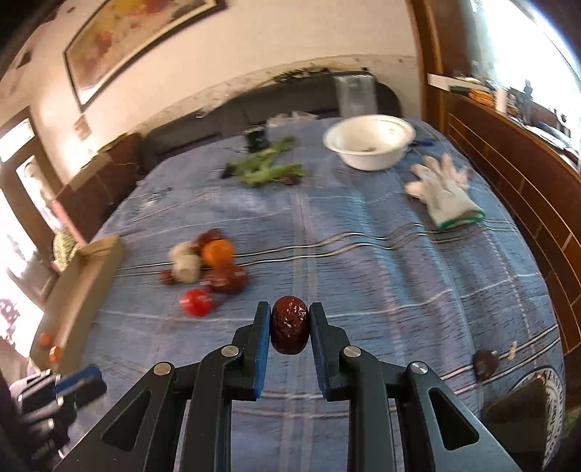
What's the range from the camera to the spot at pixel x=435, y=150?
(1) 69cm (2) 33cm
2
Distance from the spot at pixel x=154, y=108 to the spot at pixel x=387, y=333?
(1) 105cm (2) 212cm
2
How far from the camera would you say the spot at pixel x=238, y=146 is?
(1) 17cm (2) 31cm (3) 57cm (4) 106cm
3
